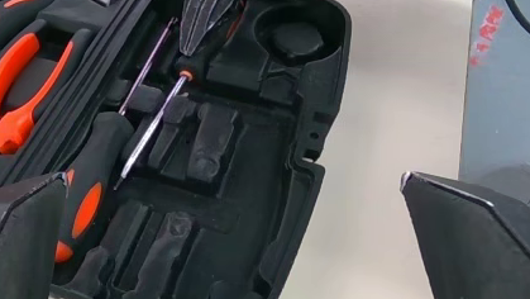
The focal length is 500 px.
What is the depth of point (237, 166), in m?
0.282
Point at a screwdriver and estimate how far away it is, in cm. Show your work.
Location: (87, 175)
Edge pixels: (91, 129), (124, 145)
Size in the image = sqrt((124 - 91)^2 + (145 - 129)^2) = 37 px
Actual size: about 2.0 cm
Distance = focal length * actual size / size in the image = 500 * 2.0 / 37 = 27.0 cm
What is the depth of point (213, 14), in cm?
30.8
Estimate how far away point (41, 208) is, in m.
0.088
